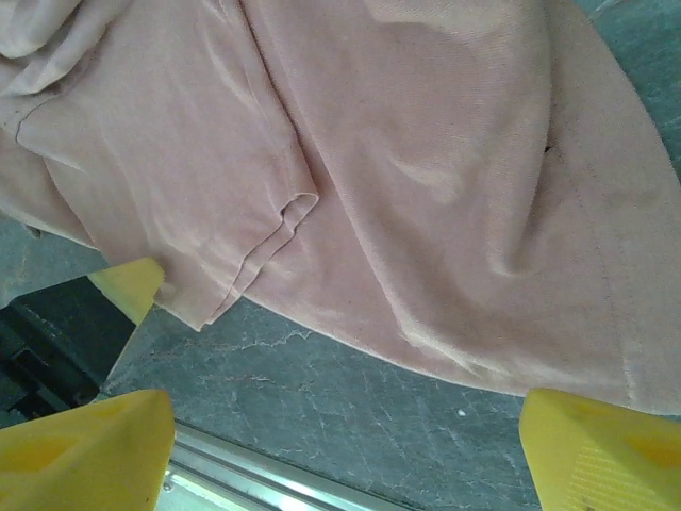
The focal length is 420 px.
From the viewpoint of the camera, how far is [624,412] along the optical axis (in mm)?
77

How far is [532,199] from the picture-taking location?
0.447ft

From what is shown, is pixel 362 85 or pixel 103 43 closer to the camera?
pixel 362 85

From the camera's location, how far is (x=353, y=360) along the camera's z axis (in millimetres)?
220

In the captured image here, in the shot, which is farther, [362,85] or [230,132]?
[230,132]

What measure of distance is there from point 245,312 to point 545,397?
19.9 centimetres

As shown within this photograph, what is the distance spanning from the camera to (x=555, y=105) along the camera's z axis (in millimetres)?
130

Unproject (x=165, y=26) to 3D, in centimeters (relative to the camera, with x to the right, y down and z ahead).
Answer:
(-9.0, -11.3, 20.6)

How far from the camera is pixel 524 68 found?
0.117m

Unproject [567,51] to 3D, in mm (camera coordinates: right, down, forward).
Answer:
(67, -60, 124)

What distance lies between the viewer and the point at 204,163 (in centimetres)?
22.6

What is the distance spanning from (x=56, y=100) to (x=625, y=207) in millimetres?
319

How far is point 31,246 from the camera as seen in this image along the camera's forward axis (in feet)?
1.302

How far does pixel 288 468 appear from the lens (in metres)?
0.291

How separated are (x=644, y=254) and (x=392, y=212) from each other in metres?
0.084

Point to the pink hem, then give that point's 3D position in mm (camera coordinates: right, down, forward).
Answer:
(424, 368), at (36, 54, 191)

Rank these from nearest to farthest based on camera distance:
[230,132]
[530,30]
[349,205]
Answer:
1. [530,30]
2. [349,205]
3. [230,132]
